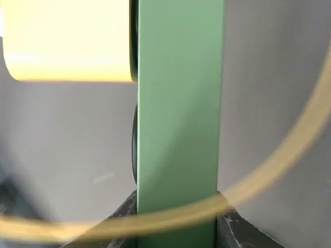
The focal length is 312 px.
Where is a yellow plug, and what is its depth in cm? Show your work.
Pixel: (63, 25)
Edge pixels: (3, 22), (129, 22)
Apparent size = 129 - 3 = 126 px
Actual size ~ 3.7 cm
Depth = focal length * actual size / apparent size = 312 * 3.7 / 126 = 9.2 cm
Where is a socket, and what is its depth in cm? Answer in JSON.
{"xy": [176, 104], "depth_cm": 10.3}
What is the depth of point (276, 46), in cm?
20.9
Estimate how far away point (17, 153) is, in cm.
48.6
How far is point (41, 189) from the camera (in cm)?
43.8
